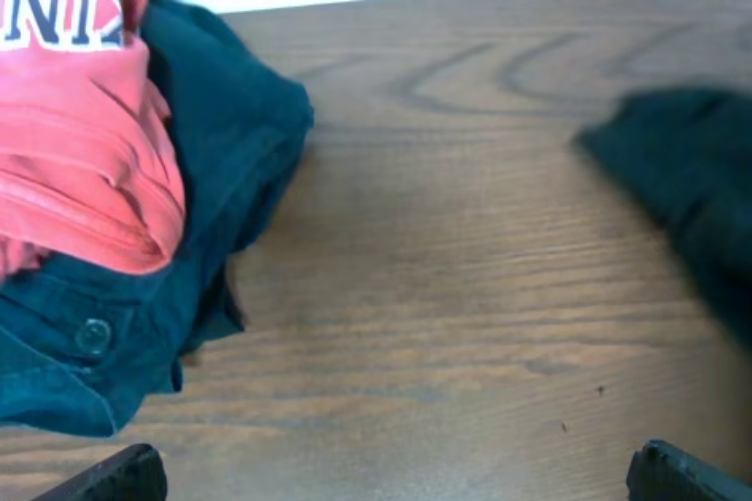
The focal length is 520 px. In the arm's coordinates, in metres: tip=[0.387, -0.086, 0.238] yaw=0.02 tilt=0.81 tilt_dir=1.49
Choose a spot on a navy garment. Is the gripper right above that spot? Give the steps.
Navy garment: at (51, 360)
Where the gripper would land: (355, 474)
Gap right in the picture ≈ -0.144 m
Gap up in the picture ≈ 0.048 m
Picture right, in the arm's axes = (cos(yaw), sin(yaw)) = (cos(0.02), sin(0.02)) = (1.000, 0.020)
Picture up, in the arm's axes = (-sin(yaw), cos(yaw)) = (-0.020, 1.000)
Move = gap right × picture right + gap up × picture up = -0.144 × (1.000, 0.020) + 0.048 × (-0.020, 1.000) = (-0.145, 0.045) m
Target = tip + move = (0.387, -0.086) + (-0.145, 0.045) = (0.242, -0.041) m
Distance to move = √((-0.145)² + 0.045²) = 0.152 m
Lined up (within 0.02 m)? 0.152 ≥ 0.02, so no
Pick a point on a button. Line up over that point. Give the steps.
Button: at (94, 336)
Where the gripper would land: (355, 474)
Gap right in the picture ≈ -0.129 m
Gap up in the picture ≈ 0.061 m
Picture right, in the arm's axes = (cos(yaw), sin(yaw)) = (cos(0.02), sin(0.02)) = (1.000, 0.020)
Picture up, in the arm's axes = (-sin(yaw), cos(yaw)) = (-0.020, 1.000)
Move = gap right × picture right + gap up × picture up = -0.129 × (1.000, 0.020) + 0.061 × (-0.020, 1.000) = (-0.130, 0.058) m
Target = tip + move = (0.387, -0.086) + (-0.130, 0.058) = (0.257, -0.028) m
Distance to move = √((-0.130)² + 0.058²) = 0.142 m
Lined up to begin with (within 0.02 m)? 0.142 ≥ 0.02, so no
